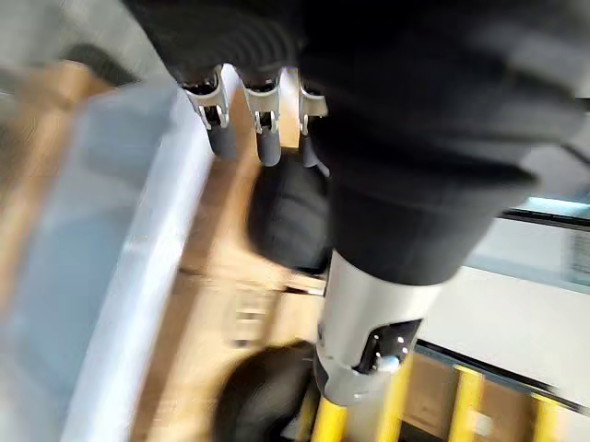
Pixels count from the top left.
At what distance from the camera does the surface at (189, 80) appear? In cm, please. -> 10.9 cm.
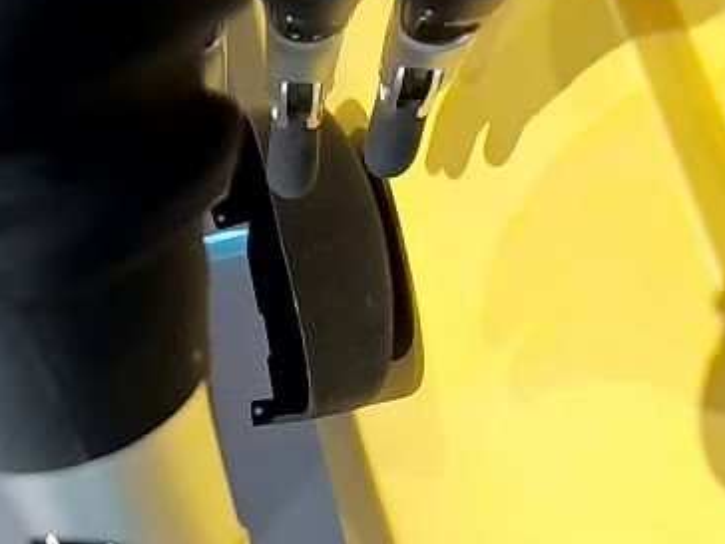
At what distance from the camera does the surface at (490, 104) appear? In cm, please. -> 23.0 cm.
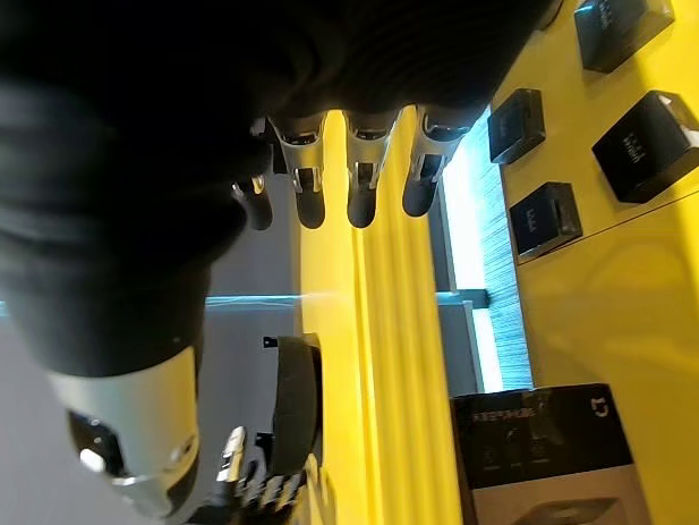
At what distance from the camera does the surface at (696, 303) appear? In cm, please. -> 38.7 cm.
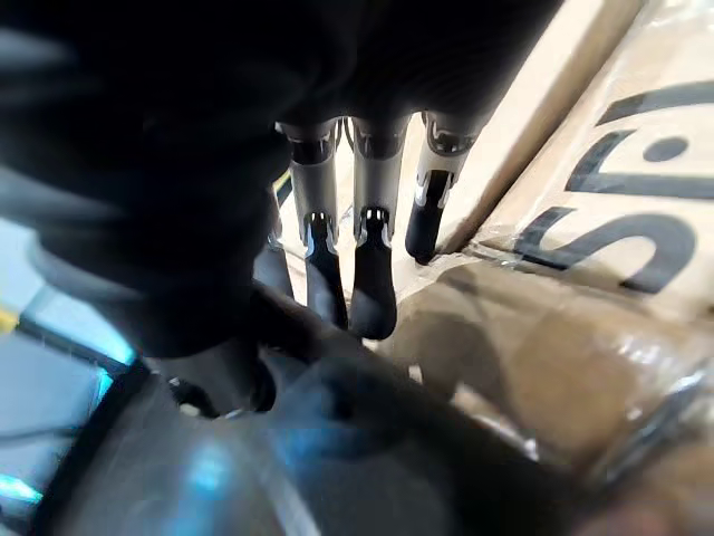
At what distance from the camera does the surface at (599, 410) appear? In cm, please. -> 7.1 cm.
